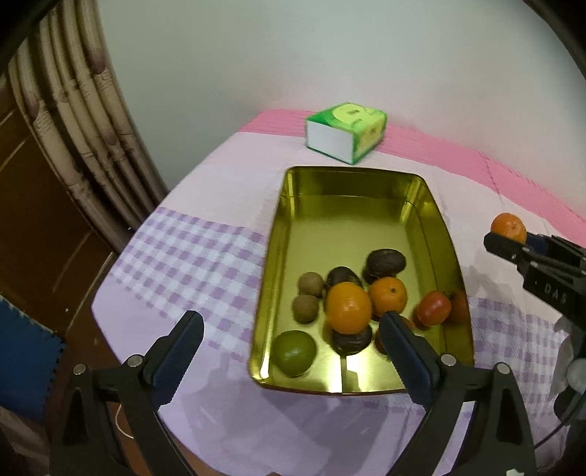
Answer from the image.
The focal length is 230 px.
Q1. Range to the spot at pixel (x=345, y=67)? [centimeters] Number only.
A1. 38.2

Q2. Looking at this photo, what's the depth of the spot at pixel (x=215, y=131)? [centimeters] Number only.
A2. 65.0

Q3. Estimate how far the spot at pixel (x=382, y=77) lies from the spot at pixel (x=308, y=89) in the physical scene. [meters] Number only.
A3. 0.177

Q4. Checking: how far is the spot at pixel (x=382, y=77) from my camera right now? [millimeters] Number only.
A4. 366

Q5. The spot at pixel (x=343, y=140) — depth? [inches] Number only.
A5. 12.5

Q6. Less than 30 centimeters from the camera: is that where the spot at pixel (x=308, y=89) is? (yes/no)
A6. No

